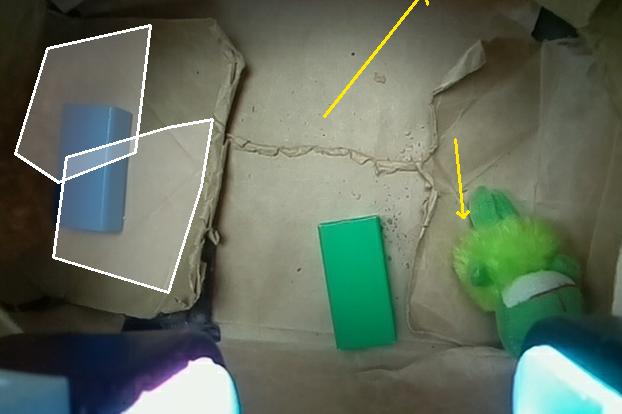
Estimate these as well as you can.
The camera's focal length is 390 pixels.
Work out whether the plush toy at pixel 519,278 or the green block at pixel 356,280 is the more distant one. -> The green block
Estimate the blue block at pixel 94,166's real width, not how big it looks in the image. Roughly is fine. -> 0.03 m
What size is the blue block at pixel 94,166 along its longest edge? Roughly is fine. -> 0.06 m
